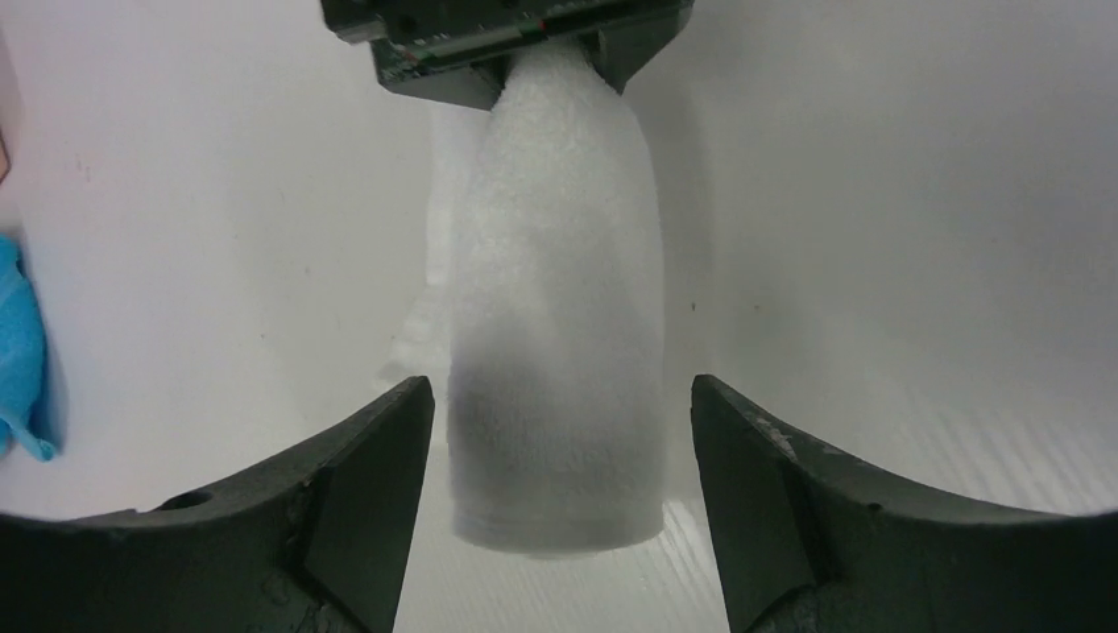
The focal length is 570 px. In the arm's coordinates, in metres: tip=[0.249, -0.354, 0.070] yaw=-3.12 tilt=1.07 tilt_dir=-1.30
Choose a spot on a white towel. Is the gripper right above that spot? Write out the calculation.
White towel: at (557, 271)
Going straight down, the gripper lands at: (560, 389)
Gap right in the image ≈ 0.003 m
Gap up in the image ≈ 0.029 m
Image right, in the arm's axes = (cos(yaw), sin(yaw)) = (cos(-3.12), sin(-3.12)) = (-1.000, -0.022)
Image up, in the arm's axes = (-sin(yaw), cos(yaw)) = (0.022, -1.000)
Move = gap right × image right + gap up × image up = 0.003 × (-1.000, -0.022) + 0.029 × (0.022, -1.000) = (-0.002, -0.029) m
New position = tip + move = (0.249, -0.354) + (-0.002, -0.029) = (0.247, -0.383) m
Length of the move = √((-0.002)² + (-0.029)²) = 0.029 m
Lined up (within 0.02 m)? 0.029 ≥ 0.02, so no
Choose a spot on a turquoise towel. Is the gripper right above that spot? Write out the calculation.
Turquoise towel: at (21, 322)
Going straight down, the gripper lands at: (560, 389)
Gap right in the image ≈ -0.401 m
Gap up in the image ≈ 0.047 m
Image right, in the arm's axes = (cos(yaw), sin(yaw)) = (cos(-3.12), sin(-3.12)) = (-1.000, -0.022)
Image up, in the arm's axes = (-sin(yaw), cos(yaw)) = (0.022, -1.000)
Move = gap right × image right + gap up × image up = -0.401 × (-1.000, -0.022) + 0.047 × (0.022, -1.000) = (0.402, -0.038) m
New position = tip + move = (0.249, -0.354) + (0.402, -0.038) = (0.651, -0.392) m
Length of the move = √(0.402² + (-0.038)²) = 0.404 m
Lined up (within 0.02 m)? 0.404 ≥ 0.02, so no
